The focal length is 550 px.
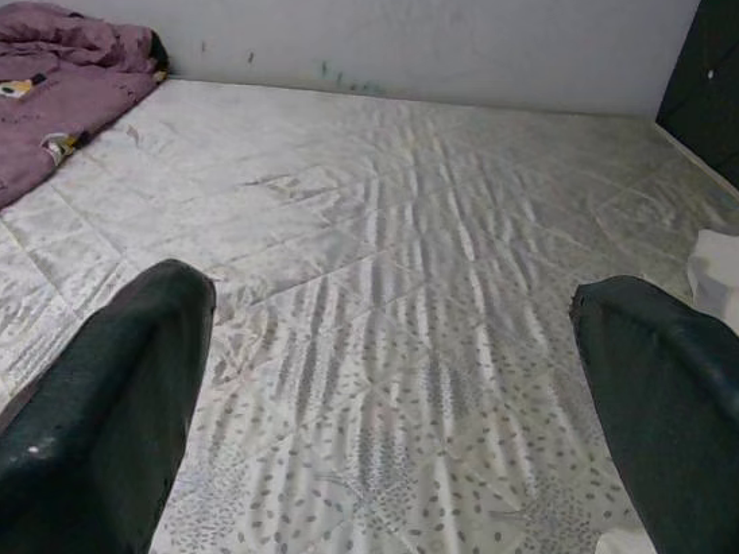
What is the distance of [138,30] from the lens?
126.2 centimetres

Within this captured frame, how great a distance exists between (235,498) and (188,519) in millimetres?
41

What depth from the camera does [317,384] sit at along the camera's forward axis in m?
0.58

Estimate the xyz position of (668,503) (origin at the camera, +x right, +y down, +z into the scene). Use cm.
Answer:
(4.1, 3.1, 7.8)

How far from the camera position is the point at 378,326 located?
669 mm

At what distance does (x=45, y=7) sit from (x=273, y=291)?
109.6 centimetres

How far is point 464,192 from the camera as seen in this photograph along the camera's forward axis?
983 mm

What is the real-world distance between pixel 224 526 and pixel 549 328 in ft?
1.47

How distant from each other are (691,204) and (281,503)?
92.6 centimetres

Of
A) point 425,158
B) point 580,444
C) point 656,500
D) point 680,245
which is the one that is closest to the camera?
point 656,500

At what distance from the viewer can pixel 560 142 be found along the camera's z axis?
1.22 metres

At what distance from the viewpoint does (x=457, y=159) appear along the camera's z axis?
3.598 ft

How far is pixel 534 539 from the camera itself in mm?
467

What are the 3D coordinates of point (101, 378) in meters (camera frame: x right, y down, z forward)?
(-0.031, 0.012, 0.062)

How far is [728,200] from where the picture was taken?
1047mm

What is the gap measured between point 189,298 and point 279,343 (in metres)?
0.55

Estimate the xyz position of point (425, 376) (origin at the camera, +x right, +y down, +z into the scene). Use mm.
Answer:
(61, 110, 608)

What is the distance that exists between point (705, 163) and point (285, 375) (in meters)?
1.05

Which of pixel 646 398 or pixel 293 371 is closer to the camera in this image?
pixel 646 398

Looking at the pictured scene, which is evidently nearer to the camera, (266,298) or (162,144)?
(266,298)

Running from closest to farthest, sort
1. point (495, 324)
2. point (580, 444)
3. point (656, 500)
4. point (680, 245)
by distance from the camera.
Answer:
1. point (656, 500)
2. point (580, 444)
3. point (495, 324)
4. point (680, 245)

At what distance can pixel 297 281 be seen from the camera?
72.8 centimetres
